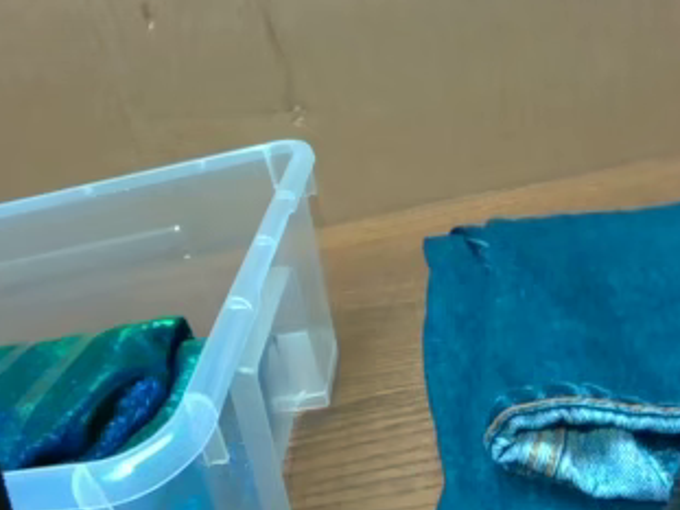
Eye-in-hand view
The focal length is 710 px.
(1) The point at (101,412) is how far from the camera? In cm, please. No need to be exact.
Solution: 37 centimetres
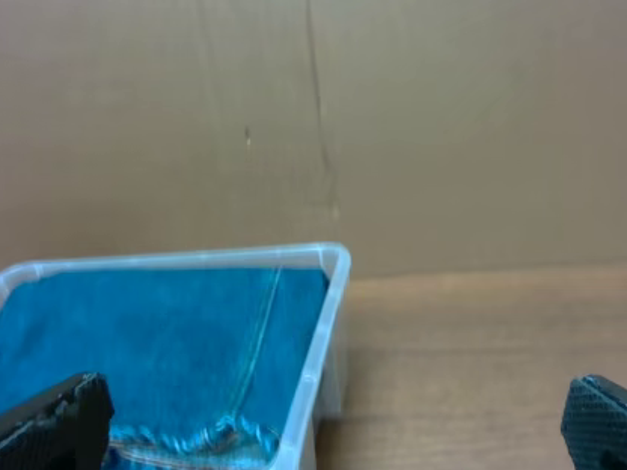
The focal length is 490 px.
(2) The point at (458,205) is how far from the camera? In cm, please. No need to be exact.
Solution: 63 centimetres
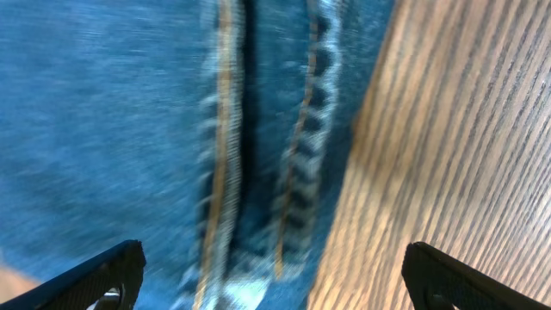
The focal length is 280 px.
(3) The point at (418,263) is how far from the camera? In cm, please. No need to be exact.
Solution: 9 centimetres
